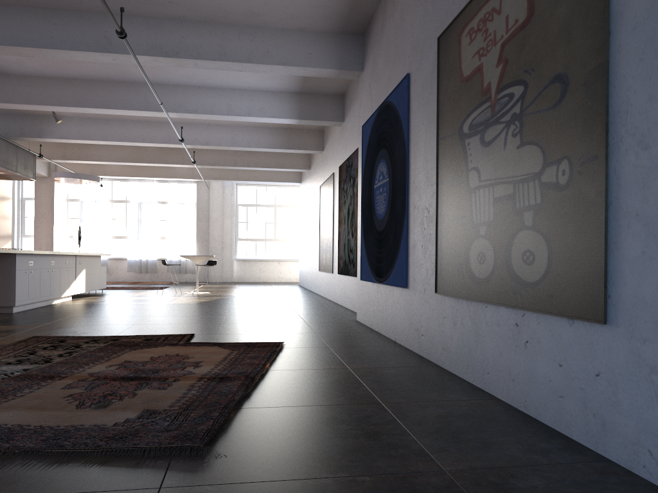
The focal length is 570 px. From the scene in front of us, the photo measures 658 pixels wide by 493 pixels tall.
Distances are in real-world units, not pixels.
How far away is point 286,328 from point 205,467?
4686mm

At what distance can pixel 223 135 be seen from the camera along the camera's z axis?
13.2 m

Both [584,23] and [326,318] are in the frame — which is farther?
[326,318]

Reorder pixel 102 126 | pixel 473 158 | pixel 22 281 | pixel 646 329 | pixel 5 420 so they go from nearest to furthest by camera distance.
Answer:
pixel 646 329 → pixel 5 420 → pixel 473 158 → pixel 22 281 → pixel 102 126

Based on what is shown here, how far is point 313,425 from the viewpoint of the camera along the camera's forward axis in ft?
9.53

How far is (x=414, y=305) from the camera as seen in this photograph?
5.33 meters

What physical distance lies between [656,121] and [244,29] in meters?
6.49

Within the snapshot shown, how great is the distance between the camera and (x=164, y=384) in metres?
3.67

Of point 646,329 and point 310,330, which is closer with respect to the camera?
point 646,329

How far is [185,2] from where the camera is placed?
272 inches

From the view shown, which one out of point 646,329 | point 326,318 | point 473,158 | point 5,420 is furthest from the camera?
point 326,318

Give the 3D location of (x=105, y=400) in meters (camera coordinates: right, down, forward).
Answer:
(-1.42, 0.81, 3.26)

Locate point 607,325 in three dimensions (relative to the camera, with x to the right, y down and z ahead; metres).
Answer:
(1.11, 0.29, 2.48)

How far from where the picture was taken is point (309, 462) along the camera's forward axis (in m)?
2.38

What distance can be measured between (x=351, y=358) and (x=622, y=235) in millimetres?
2943

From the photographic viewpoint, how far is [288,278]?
22077 mm

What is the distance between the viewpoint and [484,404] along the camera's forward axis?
11.1 feet

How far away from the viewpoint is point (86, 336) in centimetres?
613

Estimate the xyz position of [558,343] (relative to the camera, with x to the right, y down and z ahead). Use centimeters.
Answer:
(104, 43, 286)

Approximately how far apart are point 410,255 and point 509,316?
2138 millimetres

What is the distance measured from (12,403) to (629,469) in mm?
3143

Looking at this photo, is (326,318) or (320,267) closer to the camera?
(326,318)

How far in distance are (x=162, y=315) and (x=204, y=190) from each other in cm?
1354
